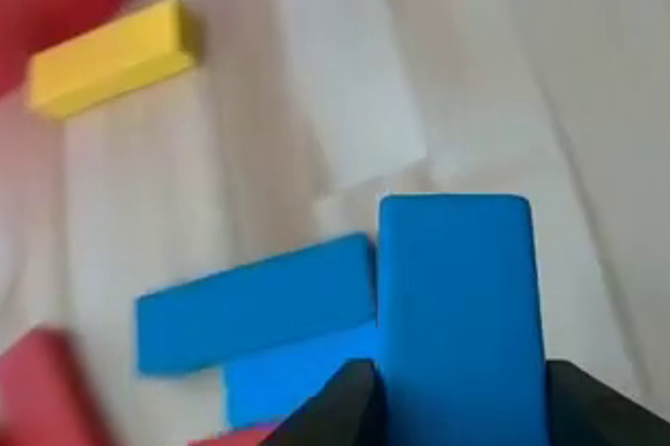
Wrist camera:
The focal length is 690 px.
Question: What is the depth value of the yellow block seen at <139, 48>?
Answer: 28 centimeters, roughly.

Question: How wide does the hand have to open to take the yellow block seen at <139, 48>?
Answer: About 3 centimeters, judging by the image.

